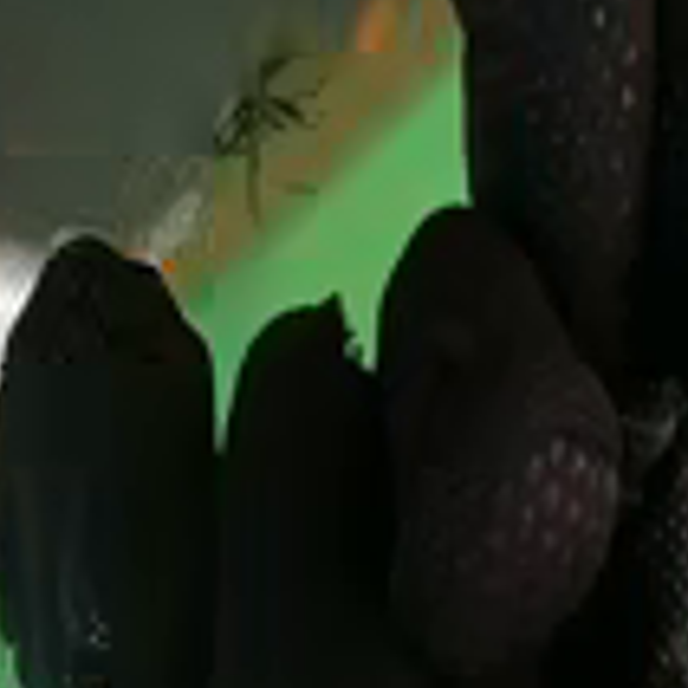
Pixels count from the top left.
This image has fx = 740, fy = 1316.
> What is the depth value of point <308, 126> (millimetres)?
That's 365 mm.
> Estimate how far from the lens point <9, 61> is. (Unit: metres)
Point <9, 61> sits about 0.184 m away.
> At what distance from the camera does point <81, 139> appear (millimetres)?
Somewhere near 229 mm.
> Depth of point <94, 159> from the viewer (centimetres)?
24.3 cm or so.
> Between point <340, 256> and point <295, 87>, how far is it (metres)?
Approximately 0.890 m.
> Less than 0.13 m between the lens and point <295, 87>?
no
